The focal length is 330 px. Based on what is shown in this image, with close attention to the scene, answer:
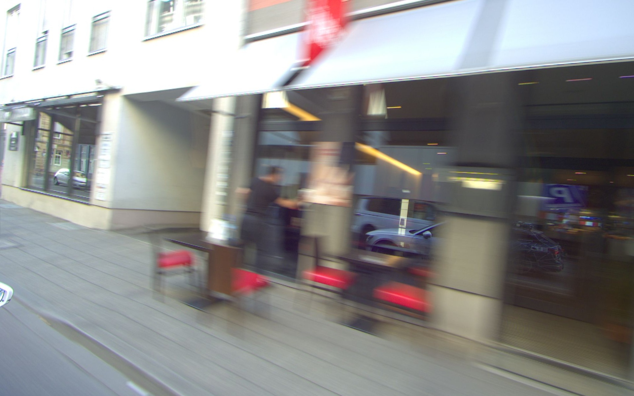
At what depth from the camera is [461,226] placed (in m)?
3.56

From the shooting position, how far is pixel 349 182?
172 inches

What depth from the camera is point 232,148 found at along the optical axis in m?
5.41

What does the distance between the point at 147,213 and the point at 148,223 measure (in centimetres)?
24

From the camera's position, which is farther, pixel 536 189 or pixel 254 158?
pixel 536 189

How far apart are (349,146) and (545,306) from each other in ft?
12.6

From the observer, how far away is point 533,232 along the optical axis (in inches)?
277

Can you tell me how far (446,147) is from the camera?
28.3 feet

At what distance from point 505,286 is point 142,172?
7.88 meters

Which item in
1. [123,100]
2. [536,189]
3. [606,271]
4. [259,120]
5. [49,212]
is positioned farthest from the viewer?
[49,212]

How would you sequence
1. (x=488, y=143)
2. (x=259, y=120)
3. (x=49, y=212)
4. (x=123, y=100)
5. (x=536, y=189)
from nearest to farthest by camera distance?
(x=488, y=143), (x=259, y=120), (x=123, y=100), (x=536, y=189), (x=49, y=212)

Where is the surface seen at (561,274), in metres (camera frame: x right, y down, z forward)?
(4.80, 1.28, 6.44)

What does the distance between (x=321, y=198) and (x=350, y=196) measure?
400 mm

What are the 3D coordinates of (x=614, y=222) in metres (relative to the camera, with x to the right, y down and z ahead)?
(4.20, 0.21, 4.63)

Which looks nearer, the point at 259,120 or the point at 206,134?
the point at 259,120

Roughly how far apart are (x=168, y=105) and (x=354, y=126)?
19.6ft

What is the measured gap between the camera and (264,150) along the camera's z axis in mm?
5471

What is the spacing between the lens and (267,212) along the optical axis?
4.62m

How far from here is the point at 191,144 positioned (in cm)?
900

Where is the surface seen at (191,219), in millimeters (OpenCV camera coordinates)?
(-3634, 353, 9302)

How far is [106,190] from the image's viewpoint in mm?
7502

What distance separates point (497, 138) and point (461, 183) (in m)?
0.57

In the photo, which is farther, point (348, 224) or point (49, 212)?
point (49, 212)
